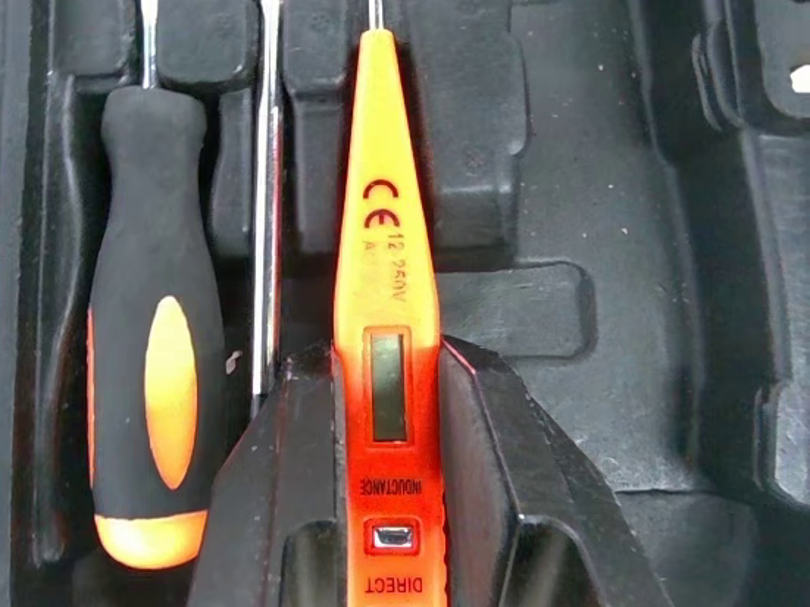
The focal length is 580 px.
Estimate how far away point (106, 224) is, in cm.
10.5
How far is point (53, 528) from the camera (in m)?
0.10
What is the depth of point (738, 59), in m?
0.10
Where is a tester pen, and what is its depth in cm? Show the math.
Pixel: (380, 268)
Edges: (334, 329), (439, 325)
Span in pixels = √((439 − 334)² + (329 − 325)²) = 105 px
Physical span ≈ 1.6 cm
Depth = focal length × physical span ÷ span in pixels = 580 × 1.6 ÷ 105 = 8.8 cm
